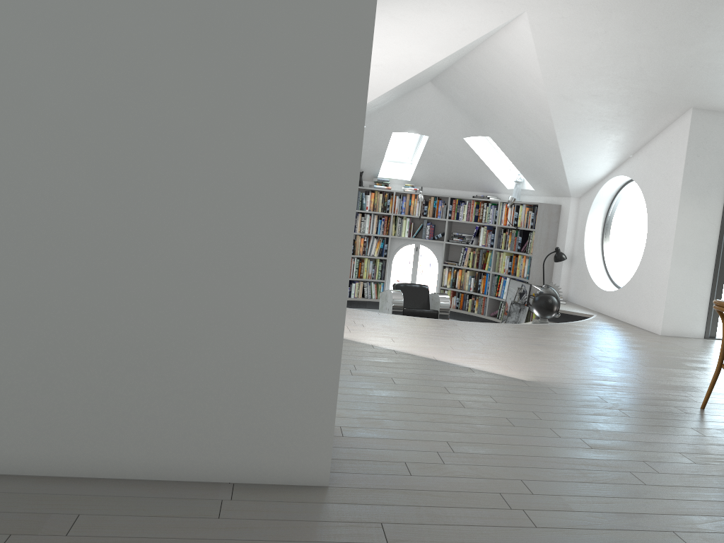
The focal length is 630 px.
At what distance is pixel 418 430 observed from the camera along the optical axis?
3.16 meters

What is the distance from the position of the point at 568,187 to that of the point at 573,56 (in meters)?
3.00

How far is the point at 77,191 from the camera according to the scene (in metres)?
2.22

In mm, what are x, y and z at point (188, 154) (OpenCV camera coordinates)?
(-626, -354, 2261)

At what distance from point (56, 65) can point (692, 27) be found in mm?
5286

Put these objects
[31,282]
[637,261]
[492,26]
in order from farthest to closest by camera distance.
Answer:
[637,261]
[492,26]
[31,282]

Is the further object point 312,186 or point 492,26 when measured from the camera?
point 492,26

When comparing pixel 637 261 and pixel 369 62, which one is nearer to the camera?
pixel 369 62

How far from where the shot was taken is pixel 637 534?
231cm

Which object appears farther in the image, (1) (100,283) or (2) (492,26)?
(2) (492,26)

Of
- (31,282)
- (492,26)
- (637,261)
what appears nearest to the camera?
(31,282)

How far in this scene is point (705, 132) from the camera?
21.9ft

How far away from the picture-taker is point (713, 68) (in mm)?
5987

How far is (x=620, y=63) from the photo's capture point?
235 inches

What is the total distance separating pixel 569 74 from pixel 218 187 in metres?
4.89

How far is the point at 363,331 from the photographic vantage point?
5.42 metres

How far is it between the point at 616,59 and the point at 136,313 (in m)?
5.25

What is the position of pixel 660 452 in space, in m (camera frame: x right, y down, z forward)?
(1.53, 1.02, 3.20)

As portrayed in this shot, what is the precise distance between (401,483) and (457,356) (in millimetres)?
2388

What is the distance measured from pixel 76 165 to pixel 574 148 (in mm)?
6489

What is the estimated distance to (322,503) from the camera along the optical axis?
7.58 feet

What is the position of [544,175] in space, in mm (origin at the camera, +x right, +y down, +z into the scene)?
(2582, -1092, 8888)

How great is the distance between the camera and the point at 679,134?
6.79 metres
